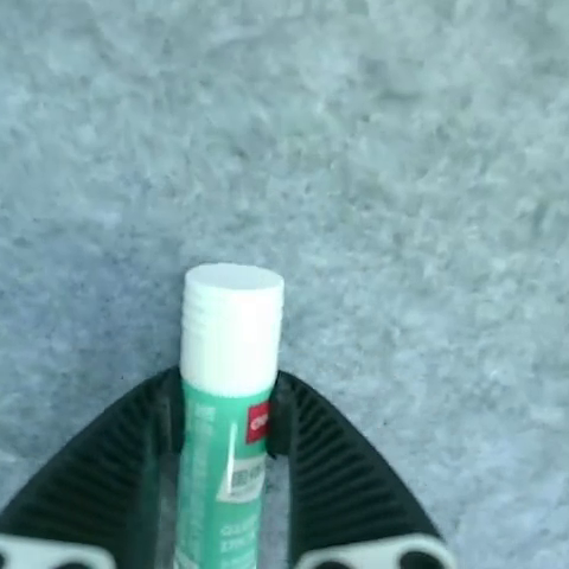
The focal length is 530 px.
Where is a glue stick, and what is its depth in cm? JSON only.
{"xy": [231, 357], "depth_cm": 10.4}
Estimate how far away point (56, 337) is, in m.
0.120
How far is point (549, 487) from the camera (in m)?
0.131
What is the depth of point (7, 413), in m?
0.127
